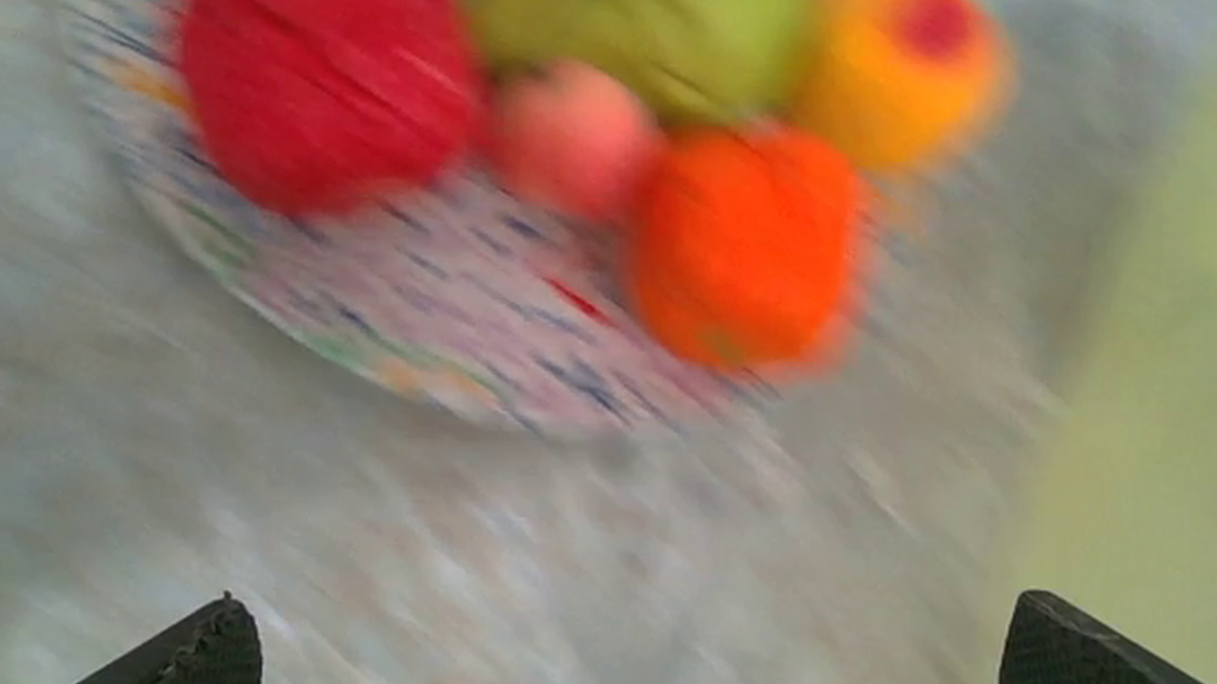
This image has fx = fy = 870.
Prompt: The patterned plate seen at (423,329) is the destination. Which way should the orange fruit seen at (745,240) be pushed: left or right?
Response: left

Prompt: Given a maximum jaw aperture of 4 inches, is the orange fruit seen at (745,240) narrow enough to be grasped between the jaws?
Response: yep

